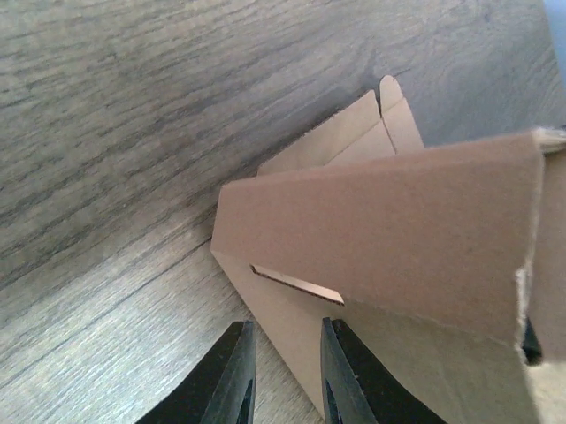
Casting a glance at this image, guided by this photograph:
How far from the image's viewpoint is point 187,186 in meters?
0.172

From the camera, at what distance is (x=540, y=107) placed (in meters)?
0.429

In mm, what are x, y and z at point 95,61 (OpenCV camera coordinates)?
(-83, -67, 150)

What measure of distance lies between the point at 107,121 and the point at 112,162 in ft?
0.059

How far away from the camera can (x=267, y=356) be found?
196 millimetres

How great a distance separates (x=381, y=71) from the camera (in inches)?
10.17

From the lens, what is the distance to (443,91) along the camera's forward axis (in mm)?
304

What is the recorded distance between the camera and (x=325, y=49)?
0.745ft

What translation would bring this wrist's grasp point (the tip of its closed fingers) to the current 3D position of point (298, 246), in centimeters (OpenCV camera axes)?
(0.3, -2.5, 0.9)

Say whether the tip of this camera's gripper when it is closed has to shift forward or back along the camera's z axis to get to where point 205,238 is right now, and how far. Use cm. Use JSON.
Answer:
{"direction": "forward", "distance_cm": 8.2}

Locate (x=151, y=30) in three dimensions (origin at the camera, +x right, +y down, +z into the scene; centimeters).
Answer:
(-6.4, -8.8, 16.4)

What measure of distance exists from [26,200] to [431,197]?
14.7 centimetres

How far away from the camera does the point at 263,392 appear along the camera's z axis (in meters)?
0.194

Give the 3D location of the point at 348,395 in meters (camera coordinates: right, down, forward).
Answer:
(0.011, 0.034, 0.064)

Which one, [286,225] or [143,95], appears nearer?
[286,225]

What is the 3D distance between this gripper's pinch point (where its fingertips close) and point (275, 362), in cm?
11.6

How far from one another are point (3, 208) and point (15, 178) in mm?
12

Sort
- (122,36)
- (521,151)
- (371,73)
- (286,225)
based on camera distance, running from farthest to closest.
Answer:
(371,73)
(122,36)
(286,225)
(521,151)

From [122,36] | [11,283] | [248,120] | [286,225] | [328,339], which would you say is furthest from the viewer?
[248,120]

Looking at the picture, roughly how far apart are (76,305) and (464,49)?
0.374 metres

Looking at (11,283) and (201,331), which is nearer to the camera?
(11,283)

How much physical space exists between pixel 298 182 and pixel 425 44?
254 mm

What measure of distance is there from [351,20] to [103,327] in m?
0.242

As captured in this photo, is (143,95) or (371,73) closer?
(143,95)

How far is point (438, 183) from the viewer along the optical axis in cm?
7.1

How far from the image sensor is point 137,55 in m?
0.160

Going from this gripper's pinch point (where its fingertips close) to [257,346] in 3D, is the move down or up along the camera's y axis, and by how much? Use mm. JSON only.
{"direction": "down", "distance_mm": 39}
